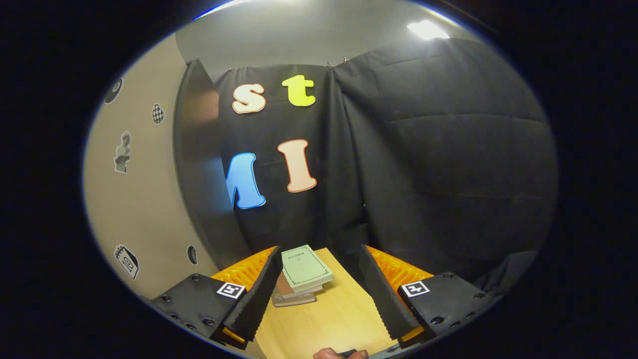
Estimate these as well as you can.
In this photo, does pixel (402, 230) lie less than 10in from the point the shot was taken from? (yes/no)
No
In this photo, does pixel (392, 128) lie less than 50in from the point the shot was taken from? (yes/no)
Yes
In this photo, does pixel (386, 288) lie less than 1in from the point the shot was taken from? (yes/no)
No
In this photo, does pixel (247, 213) lie less than 48in from the point the shot was taken from? (yes/no)
Yes
In this photo, does pixel (245, 217) lie less than 20in from the point the shot was taken from? (yes/no)
No
In this photo, does pixel (420, 133) lie less than 10in from the point the shot was taken from? (yes/no)
No
